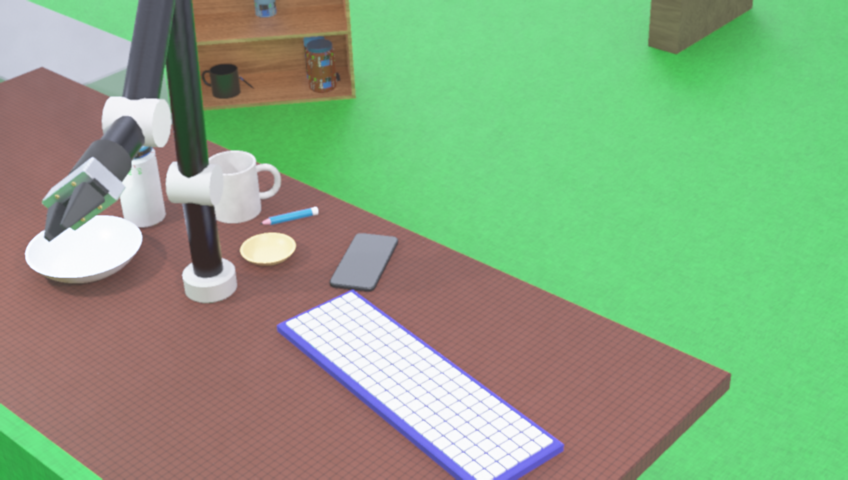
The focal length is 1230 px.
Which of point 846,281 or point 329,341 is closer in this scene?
point 329,341

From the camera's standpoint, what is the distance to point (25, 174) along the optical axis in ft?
6.97

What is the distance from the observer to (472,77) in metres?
3.99

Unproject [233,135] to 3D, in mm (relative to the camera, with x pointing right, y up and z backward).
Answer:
(-572, 314, -3705)

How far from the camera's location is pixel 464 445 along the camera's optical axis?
4.862ft

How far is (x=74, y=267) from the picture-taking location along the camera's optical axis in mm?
1865

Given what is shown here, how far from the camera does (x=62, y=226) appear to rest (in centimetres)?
130.8

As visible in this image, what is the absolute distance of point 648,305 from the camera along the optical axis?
2.90 meters

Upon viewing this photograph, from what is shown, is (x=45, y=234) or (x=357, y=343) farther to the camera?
(x=357, y=343)

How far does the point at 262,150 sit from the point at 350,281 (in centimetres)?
188.1

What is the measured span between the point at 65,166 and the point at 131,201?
280mm

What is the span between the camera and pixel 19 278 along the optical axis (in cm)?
185.2

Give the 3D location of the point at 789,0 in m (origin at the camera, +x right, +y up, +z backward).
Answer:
(1.320, 0.865, -4.456)

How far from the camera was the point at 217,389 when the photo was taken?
1.61 metres

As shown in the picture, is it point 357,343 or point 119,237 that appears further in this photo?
point 119,237

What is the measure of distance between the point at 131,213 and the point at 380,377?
576 mm

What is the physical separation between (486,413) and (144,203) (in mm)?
709
